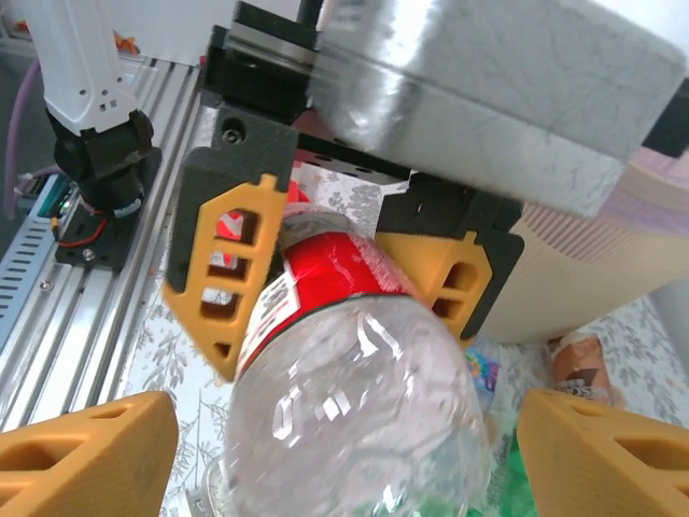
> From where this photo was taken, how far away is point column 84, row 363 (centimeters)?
approx. 41.6 centimeters
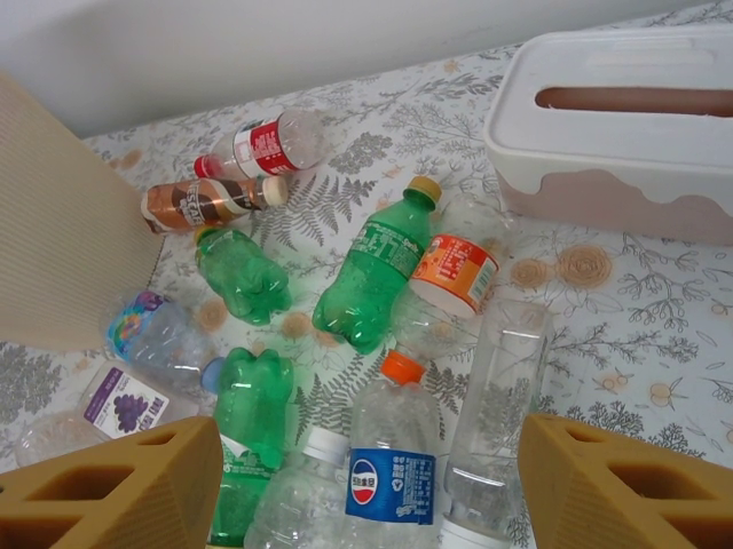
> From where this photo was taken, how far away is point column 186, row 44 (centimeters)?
approx. 62.6 centimeters
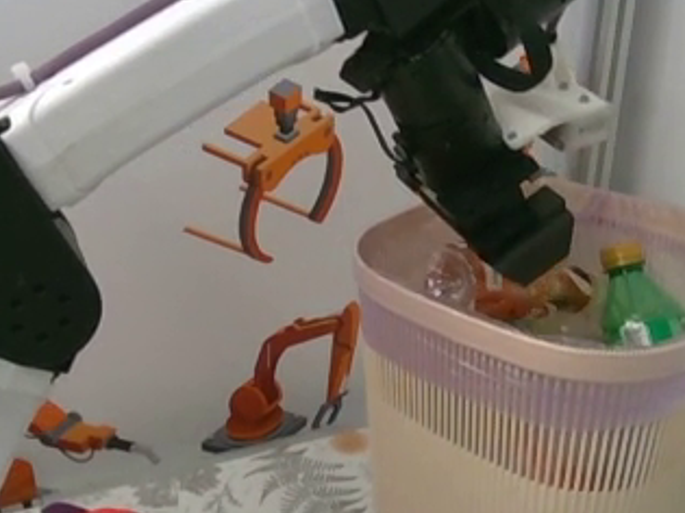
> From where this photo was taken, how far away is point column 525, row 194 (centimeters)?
approx. 55.6 centimeters
